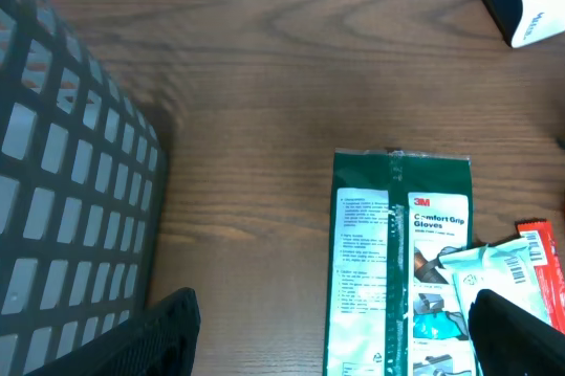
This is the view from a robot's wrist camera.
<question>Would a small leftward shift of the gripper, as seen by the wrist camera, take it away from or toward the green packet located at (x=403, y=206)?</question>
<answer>away from</answer>
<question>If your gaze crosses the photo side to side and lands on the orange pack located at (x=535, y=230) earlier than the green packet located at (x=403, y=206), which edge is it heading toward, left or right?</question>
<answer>left</answer>
